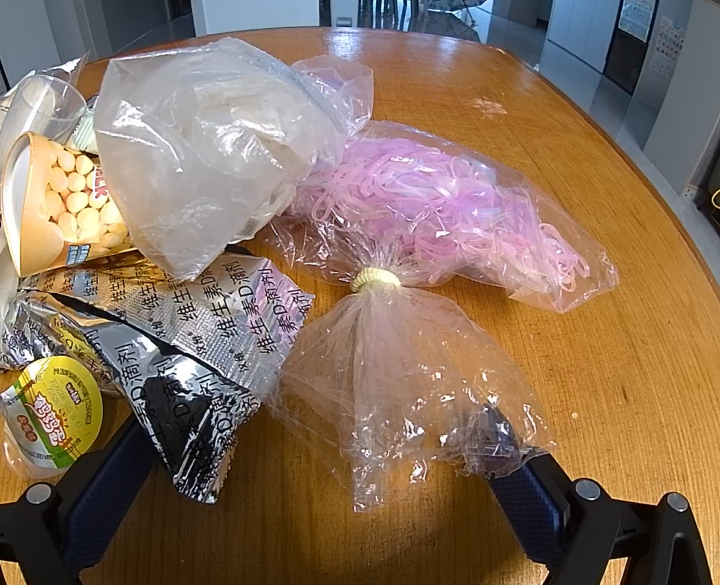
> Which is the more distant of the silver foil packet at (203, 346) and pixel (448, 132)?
pixel (448, 132)
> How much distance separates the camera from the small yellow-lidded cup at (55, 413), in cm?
8.1
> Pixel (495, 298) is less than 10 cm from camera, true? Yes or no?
no
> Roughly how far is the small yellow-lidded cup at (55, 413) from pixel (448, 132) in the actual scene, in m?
0.254
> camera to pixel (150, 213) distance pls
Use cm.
8.1
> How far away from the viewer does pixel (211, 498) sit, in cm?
8.0
